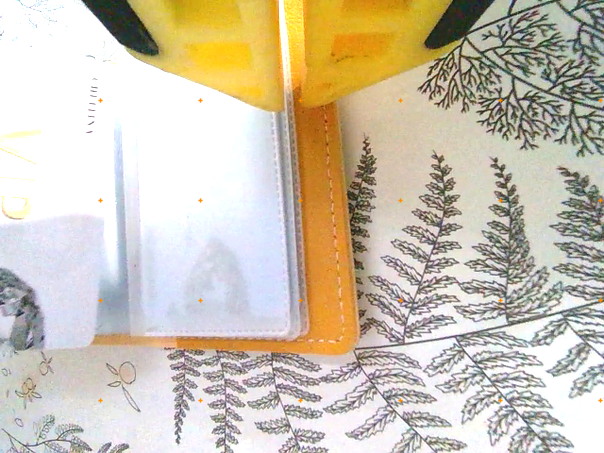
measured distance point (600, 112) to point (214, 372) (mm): 117
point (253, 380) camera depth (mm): 107
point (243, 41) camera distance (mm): 61
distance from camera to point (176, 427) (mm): 119
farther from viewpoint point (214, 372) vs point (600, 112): point (214, 372)
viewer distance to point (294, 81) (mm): 95
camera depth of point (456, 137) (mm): 85
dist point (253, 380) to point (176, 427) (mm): 36
